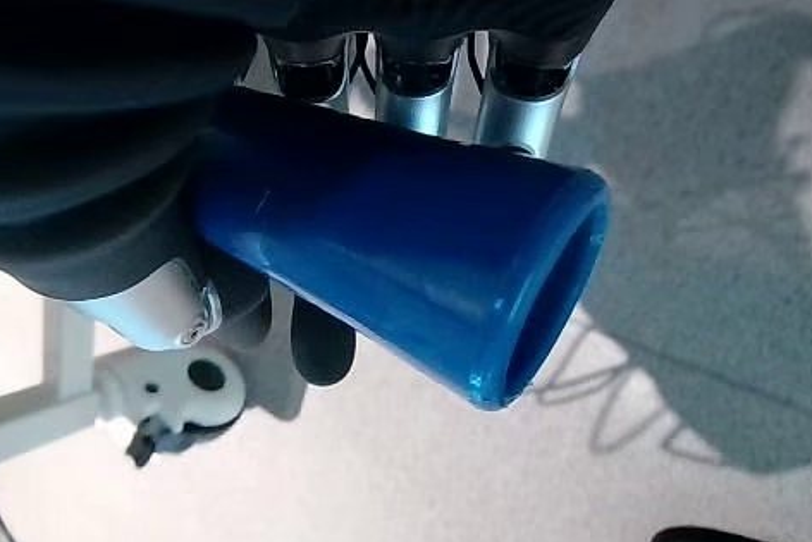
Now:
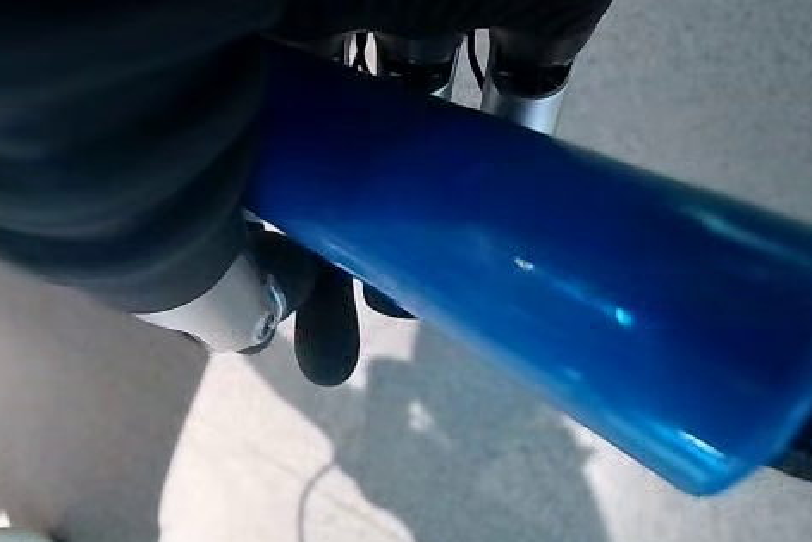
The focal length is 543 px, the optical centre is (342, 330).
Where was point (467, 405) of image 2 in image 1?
[618, 154]
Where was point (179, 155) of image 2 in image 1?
on the gripper
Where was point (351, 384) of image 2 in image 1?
hidden
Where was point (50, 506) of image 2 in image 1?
hidden
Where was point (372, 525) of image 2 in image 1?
hidden
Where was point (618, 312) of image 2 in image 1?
moved
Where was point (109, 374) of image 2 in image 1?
hidden
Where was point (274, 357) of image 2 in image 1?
hidden
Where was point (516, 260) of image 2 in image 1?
moved
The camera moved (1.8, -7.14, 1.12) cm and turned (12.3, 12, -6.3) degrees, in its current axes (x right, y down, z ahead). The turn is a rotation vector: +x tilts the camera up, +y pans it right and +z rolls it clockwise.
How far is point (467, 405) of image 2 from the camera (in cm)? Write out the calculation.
Same point in image 1: (618, 154)
Lens distortion: small
Without the rotation = (618, 154) rotated by (-12.3, -12, 6.3) degrees = (489, 306)
Disparity in y = 306 - 405 = -99 px
Pixels from centre = 306 - 330 = -24 px
Depth = (focal length × move down - pixels from centre × move ahead) / disparity = (543 × (-7.14) - (-24) × 1.12) / (-99) = (-3877.02 - (-26.88)) / (-99) = -3850.14 / (-99) = 38.9 cm
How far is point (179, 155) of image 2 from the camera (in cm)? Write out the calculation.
Same point in image 1: it moves with the camera, so can't triangulate
Estimated depth ≈ 6.1 cm
